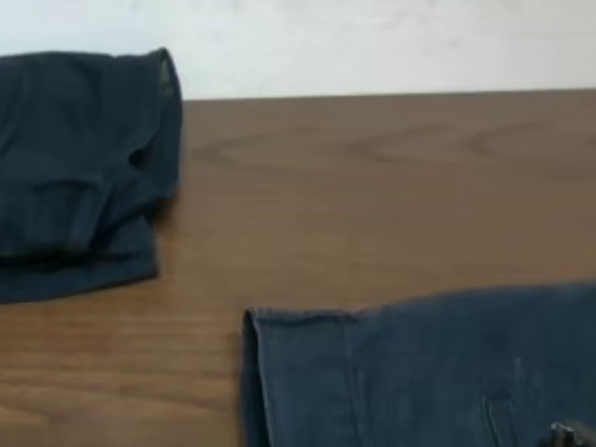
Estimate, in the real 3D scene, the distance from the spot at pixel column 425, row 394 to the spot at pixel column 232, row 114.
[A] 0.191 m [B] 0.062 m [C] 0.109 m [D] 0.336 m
[D]
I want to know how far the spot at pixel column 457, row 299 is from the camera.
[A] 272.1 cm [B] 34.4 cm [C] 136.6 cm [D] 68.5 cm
[B]
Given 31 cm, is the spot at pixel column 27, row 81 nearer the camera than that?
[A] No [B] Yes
[A]
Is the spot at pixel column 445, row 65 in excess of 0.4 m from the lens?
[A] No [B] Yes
[B]
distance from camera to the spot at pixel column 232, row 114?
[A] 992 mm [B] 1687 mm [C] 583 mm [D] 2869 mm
[C]
